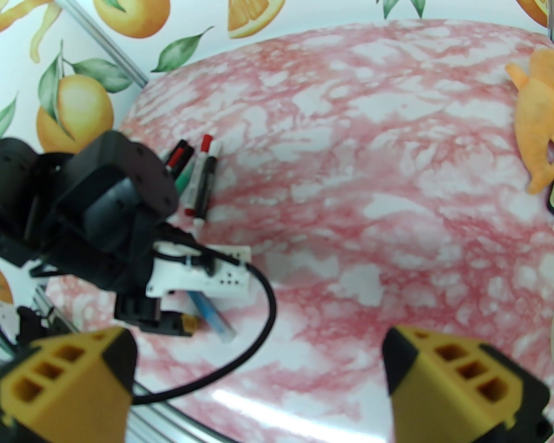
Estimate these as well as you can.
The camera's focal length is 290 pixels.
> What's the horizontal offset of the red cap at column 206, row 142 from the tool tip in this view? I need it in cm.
Roughly 8.7 cm left for the red cap at column 206, row 142.
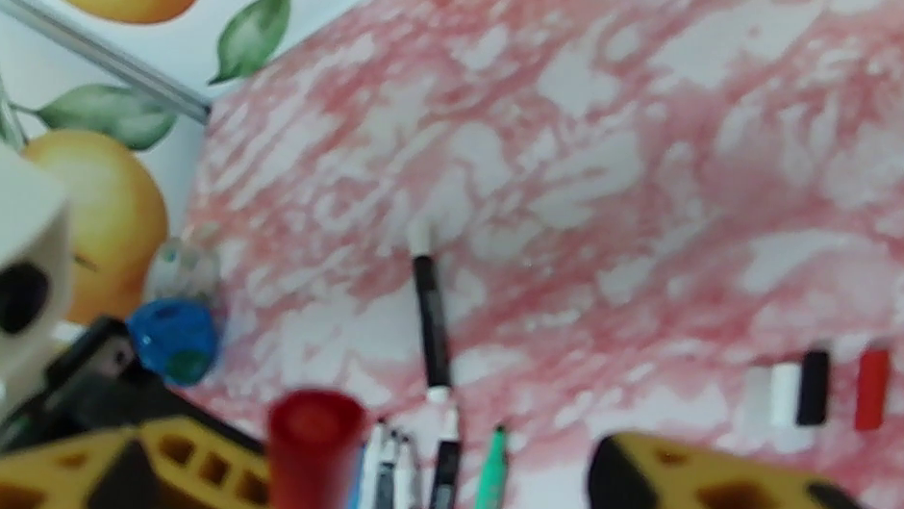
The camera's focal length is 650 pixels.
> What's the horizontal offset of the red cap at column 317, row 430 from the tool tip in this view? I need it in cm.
Roughly 1.1 cm left for the red cap at column 317, row 430.
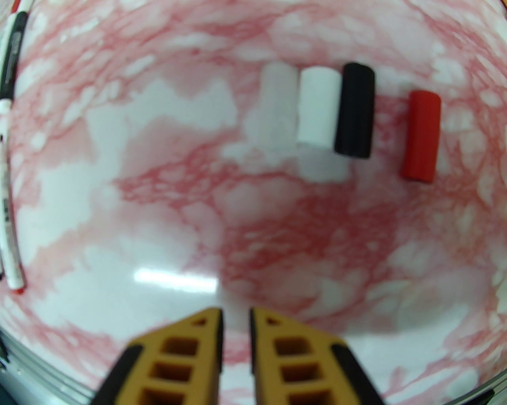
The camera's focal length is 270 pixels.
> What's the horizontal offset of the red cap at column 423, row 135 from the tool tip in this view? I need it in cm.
Roughly 7.2 cm right for the red cap at column 423, row 135.
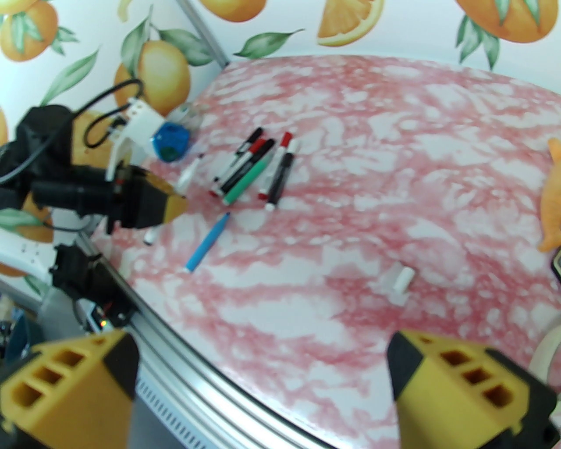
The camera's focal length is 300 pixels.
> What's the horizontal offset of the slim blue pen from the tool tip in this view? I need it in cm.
Roughly 8.0 cm left for the slim blue pen.
